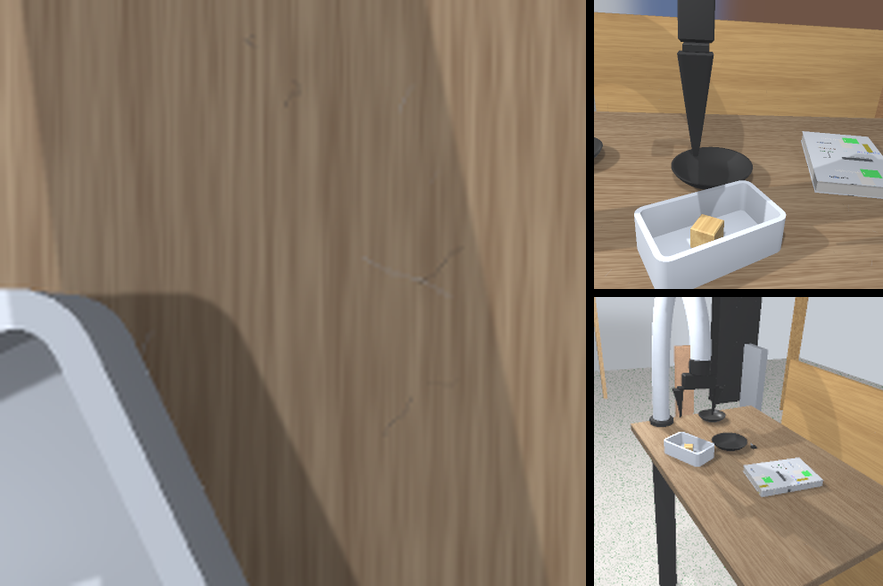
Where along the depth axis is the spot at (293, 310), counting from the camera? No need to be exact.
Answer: About 25cm.
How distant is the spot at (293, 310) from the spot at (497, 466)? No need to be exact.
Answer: Around 5cm, point to point.
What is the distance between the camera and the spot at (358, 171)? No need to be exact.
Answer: Around 25cm.
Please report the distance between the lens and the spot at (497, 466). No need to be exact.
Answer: 25cm or so.
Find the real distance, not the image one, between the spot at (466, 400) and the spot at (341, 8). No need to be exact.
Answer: 8cm
